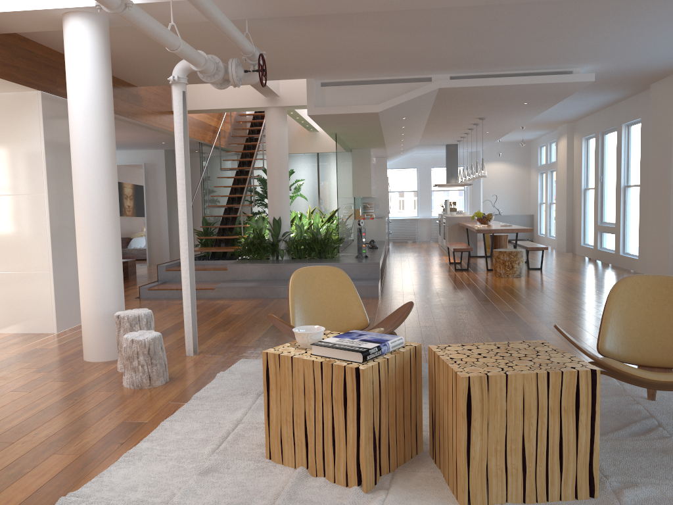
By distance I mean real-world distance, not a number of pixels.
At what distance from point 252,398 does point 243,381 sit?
1.39ft

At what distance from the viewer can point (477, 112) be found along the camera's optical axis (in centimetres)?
904

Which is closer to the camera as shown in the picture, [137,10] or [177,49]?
[137,10]

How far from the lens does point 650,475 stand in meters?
2.44

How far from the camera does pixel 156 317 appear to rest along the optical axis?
6224 mm

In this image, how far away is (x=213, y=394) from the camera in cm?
361

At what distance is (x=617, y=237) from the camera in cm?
977

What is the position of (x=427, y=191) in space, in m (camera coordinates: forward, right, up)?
(16.92, 2.64, 1.78)

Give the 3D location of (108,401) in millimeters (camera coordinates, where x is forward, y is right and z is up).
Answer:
(3568, -1394, -911)

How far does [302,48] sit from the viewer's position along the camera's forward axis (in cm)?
579

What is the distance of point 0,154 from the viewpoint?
5481mm

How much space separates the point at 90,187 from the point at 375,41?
2961 millimetres

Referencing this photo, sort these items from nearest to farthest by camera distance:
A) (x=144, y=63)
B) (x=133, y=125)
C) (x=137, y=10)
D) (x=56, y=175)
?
(x=137, y=10) < (x=56, y=175) < (x=144, y=63) < (x=133, y=125)

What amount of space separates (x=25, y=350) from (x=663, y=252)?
761 centimetres

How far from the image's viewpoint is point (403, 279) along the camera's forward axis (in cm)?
884

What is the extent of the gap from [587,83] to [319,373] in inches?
237

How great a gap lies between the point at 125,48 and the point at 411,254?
8.47 m

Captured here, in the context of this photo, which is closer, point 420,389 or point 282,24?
point 420,389

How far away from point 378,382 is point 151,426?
144cm

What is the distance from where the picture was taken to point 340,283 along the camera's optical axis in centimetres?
406

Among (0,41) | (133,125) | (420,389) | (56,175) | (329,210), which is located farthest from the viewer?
(329,210)

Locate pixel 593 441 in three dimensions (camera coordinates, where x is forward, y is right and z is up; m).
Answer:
(2.25, 0.99, -0.73)

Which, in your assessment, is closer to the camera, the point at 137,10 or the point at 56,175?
the point at 137,10
